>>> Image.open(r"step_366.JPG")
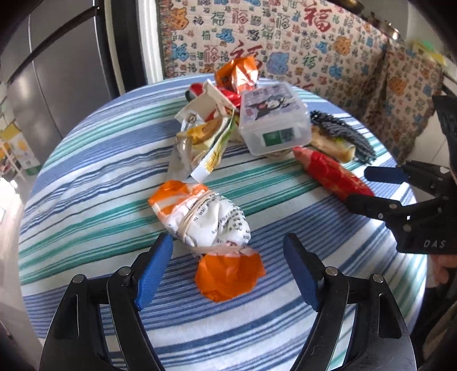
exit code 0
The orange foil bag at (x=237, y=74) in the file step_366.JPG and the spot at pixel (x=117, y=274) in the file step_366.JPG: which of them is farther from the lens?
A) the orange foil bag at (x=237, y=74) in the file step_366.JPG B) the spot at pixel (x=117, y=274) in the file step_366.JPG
A)
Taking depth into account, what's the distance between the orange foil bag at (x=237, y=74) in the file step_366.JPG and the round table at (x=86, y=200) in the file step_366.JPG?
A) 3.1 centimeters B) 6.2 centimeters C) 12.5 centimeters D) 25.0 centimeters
D)
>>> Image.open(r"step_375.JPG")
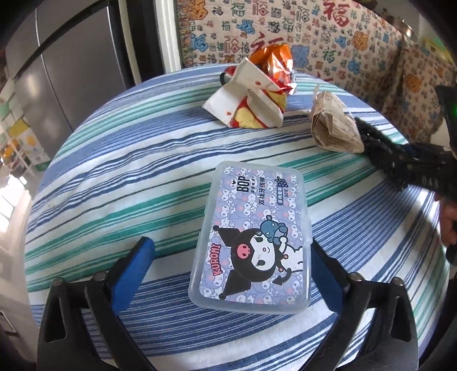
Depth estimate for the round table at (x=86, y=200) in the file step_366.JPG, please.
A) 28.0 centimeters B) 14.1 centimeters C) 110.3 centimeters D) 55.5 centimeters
B)
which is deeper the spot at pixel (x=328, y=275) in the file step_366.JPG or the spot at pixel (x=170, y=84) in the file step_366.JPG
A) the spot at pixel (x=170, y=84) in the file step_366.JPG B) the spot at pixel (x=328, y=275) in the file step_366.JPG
A)
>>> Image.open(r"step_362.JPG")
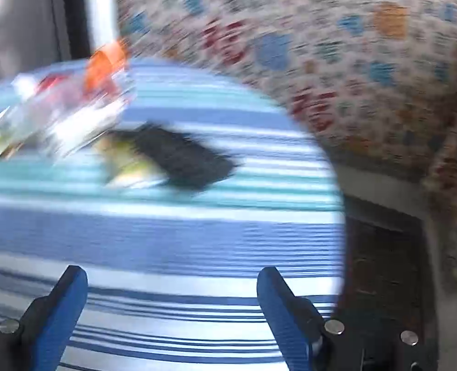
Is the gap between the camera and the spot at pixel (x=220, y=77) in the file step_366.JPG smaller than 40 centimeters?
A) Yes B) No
A)
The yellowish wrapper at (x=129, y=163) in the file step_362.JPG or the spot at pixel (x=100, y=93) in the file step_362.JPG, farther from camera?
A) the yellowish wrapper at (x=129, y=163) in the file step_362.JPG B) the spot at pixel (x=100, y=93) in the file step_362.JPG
B)
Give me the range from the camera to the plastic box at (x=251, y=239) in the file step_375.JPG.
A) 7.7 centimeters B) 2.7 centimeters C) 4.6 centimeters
A)
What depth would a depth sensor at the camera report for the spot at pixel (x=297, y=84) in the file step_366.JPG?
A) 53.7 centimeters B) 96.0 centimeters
A)
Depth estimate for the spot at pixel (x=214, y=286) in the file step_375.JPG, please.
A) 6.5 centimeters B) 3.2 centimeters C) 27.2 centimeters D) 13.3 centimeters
A)
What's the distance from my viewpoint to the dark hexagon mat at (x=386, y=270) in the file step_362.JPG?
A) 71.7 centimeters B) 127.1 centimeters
A)
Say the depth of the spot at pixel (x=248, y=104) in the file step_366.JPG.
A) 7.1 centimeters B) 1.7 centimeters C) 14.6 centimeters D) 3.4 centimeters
C)
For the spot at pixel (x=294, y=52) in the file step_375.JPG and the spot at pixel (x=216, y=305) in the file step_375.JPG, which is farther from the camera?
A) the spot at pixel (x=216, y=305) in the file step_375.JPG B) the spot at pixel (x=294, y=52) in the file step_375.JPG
B)
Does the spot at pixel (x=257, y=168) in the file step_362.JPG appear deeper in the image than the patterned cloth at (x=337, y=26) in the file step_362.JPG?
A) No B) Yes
A)
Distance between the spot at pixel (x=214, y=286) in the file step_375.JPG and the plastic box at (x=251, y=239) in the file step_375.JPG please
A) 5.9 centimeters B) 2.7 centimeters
B)
